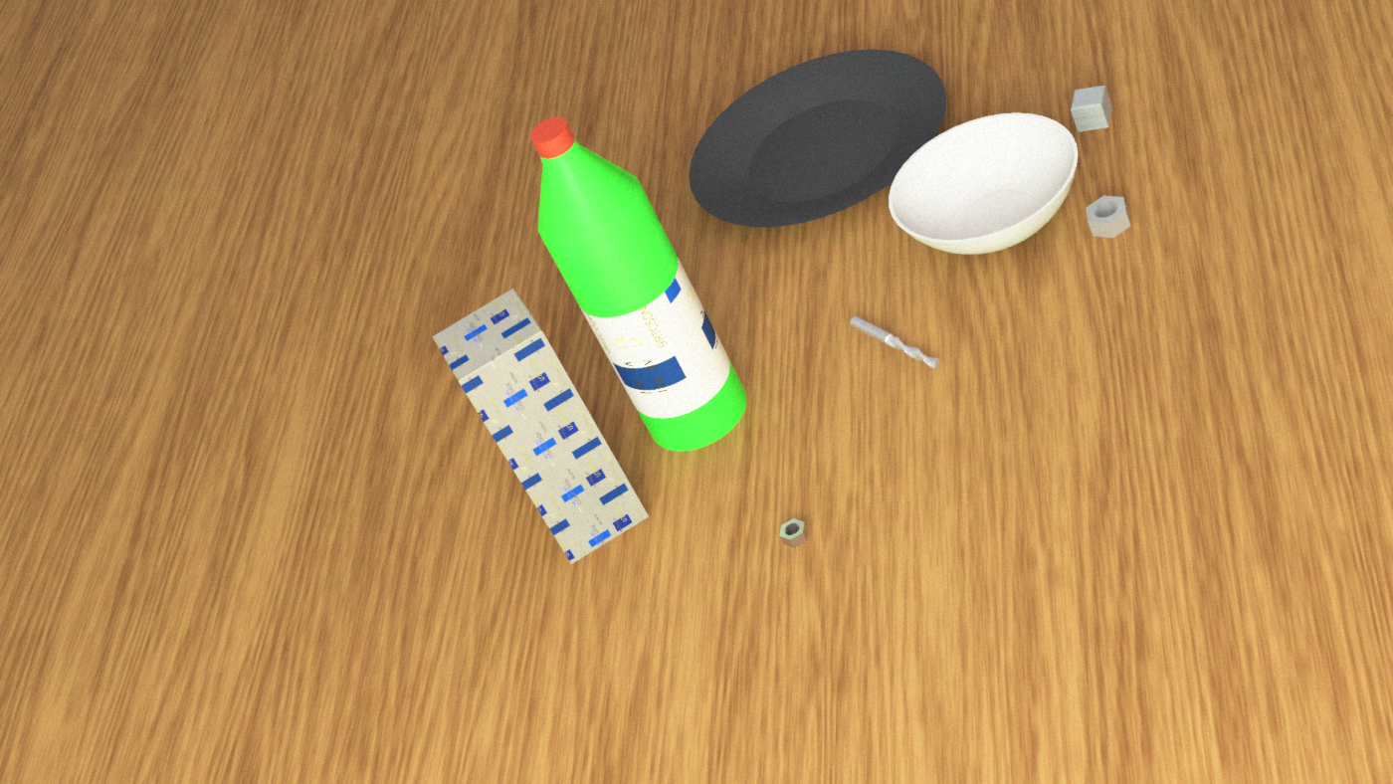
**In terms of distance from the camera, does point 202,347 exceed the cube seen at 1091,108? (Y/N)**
Y

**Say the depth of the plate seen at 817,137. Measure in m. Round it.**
2.1 m

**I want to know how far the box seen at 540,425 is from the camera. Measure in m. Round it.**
1.7 m

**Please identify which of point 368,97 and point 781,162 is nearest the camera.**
point 781,162

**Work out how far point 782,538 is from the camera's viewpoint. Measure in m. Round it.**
1.7 m

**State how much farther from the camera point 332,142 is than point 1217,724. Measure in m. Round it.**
1.0 m

